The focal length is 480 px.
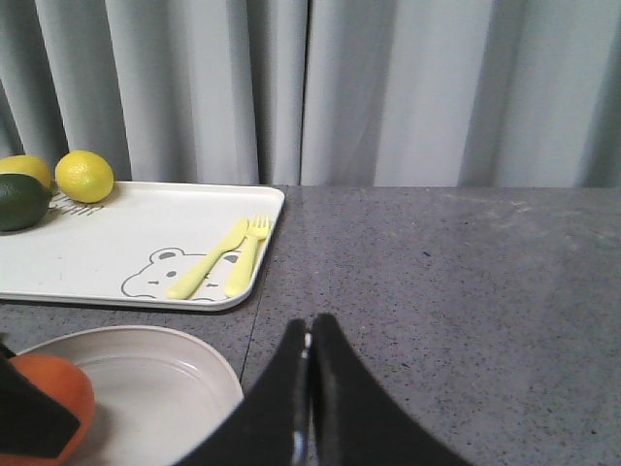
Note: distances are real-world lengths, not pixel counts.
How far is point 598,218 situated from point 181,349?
20.39 inches

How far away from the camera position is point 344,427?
0.069 m

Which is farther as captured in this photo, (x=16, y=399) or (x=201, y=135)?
(x=201, y=135)

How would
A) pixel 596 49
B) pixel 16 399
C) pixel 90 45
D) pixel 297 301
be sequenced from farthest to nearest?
pixel 90 45 > pixel 596 49 > pixel 297 301 > pixel 16 399

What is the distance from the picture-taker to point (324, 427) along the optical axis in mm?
76

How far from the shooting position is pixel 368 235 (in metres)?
0.555

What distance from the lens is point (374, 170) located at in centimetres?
71.7

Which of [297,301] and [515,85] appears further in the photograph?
[515,85]

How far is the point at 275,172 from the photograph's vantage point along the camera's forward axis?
0.700 meters

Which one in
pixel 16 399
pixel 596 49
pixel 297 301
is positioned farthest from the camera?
pixel 596 49

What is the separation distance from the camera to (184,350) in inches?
13.94

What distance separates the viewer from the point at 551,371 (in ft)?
1.183

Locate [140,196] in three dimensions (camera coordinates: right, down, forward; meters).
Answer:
(-0.227, -0.034, 0.649)

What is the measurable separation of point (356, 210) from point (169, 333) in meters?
0.322

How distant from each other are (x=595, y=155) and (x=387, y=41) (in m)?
0.334

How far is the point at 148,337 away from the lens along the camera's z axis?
1.198 ft

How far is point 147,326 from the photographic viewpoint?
368 millimetres

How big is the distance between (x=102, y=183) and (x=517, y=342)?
50.4cm

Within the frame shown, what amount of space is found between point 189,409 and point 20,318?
0.199m

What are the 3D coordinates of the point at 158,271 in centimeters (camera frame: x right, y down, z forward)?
(-14.9, 5.0, 48.1)

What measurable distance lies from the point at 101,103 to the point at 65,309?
37.0 centimetres

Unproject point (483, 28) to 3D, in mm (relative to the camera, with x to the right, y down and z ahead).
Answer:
(215, -235, 588)

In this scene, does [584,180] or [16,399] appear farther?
[584,180]
